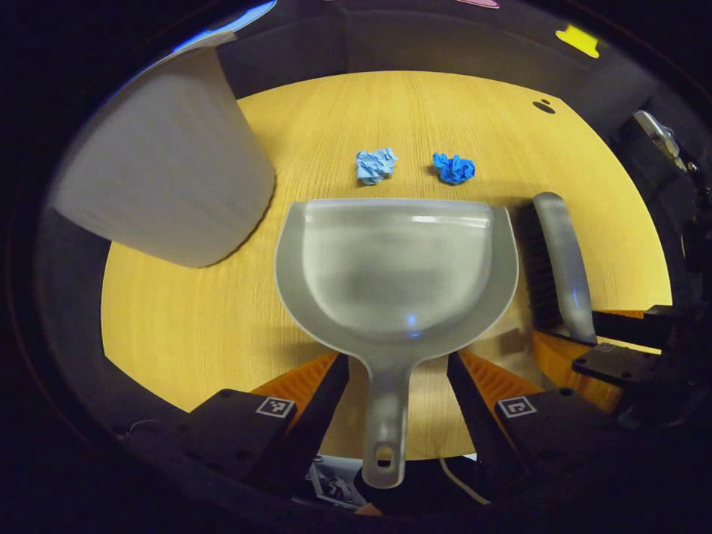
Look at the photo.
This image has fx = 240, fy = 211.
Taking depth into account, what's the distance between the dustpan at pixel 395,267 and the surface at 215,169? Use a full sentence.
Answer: In the real scene, the dustpan at pixel 395,267 and the surface at 215,169 are separated by 7.7 inches, point to point.
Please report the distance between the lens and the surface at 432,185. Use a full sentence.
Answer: Seen from the camera, the surface at 432,185 lies at a depth of 10.1 inches.
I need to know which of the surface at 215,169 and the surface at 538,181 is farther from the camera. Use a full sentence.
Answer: Comparing how far the surface at 215,169 and the surface at 538,181 are from the camera, the farther is the surface at 538,181.
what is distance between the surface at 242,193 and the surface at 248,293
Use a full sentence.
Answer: Going straight from the surface at 242,193 to the surface at 248,293 covers 4.9 inches.
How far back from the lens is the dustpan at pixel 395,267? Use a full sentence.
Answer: The distance between the camera and the dustpan at pixel 395,267 comes out to 8.2 inches.
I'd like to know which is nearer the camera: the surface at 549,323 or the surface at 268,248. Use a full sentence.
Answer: Between the surface at 549,323 and the surface at 268,248, the lens is nearest to the surface at 549,323.
